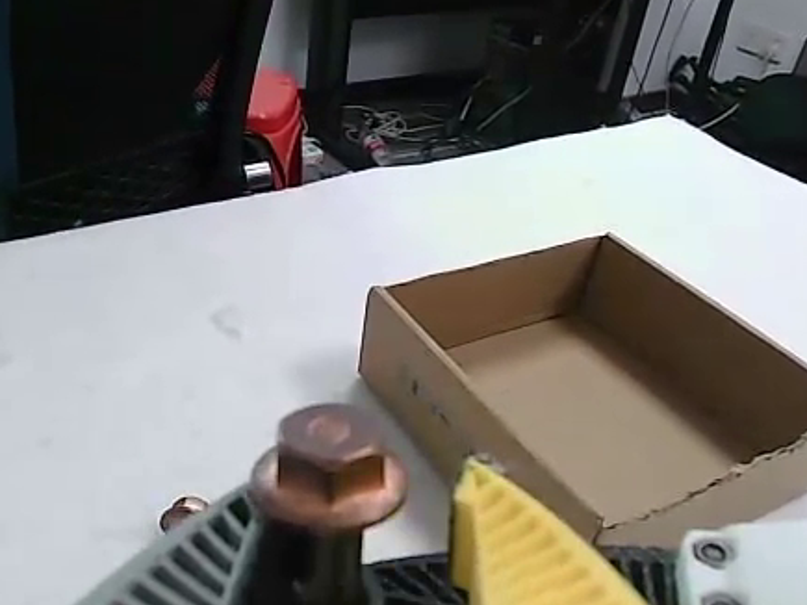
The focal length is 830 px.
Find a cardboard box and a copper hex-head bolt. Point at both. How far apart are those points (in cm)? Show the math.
Cardboard box: at (624, 399), depth ≈ 45.4 cm
Copper hex-head bolt: at (327, 477), depth ≈ 10.8 cm
Offset across the image ≈ 15.2 cm
Depth offset = 45.4 − 10.8 = 34.6 cm
Distance = √(offset across the image² + depth offset²) = √(15.2² + 34.6²) = 37.8 cm
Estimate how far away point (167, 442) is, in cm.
37.4
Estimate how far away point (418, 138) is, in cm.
263.5
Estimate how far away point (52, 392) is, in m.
0.403
